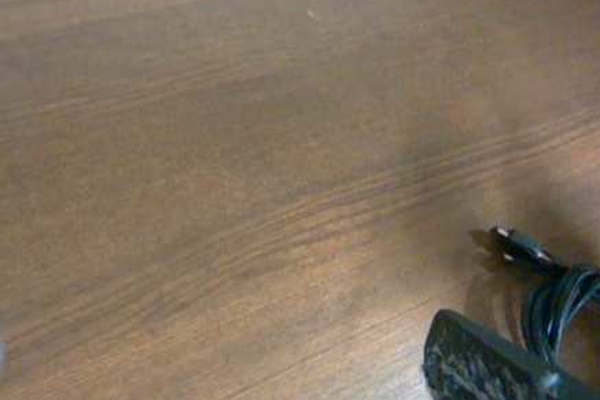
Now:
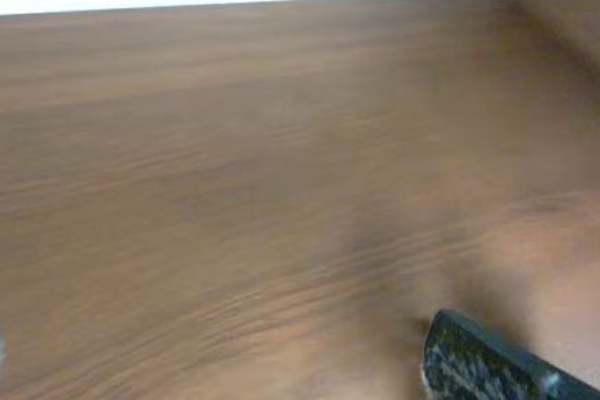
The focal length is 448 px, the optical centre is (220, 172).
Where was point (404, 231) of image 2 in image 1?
[463, 138]
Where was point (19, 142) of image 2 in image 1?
[47, 61]
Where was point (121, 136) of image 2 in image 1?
[152, 50]
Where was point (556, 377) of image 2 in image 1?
on the gripper
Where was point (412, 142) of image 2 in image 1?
[472, 42]
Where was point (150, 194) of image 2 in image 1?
[185, 108]
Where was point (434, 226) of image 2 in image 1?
[498, 132]
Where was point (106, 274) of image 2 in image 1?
[145, 189]
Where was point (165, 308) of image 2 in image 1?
[207, 222]
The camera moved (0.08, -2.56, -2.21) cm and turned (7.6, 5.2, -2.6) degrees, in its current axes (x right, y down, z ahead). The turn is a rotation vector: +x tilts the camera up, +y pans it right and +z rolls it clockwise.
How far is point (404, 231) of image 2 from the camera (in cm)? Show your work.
In image 1: (463, 138)
Lens distortion: small
Without the rotation = (463, 138) rotated by (-7.6, -5.2, 2.6) degrees = (413, 207)
Parallax in y = 207 - 231 = -24 px
Pixels from centre = 207 - 172 = 35 px
Depth = (focal length × move down - pixels from centre × move ahead) / parallax = (448 × (-2.56) - 35 × (-2.21)) / (-24) = (-1146.88 - (-77.35)) / (-24) = -1069.53 / (-24) = 44.6 cm
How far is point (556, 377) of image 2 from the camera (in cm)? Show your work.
In image 1: it moves with the camera, so can't triangulate
Depth ≈ 6.6 cm
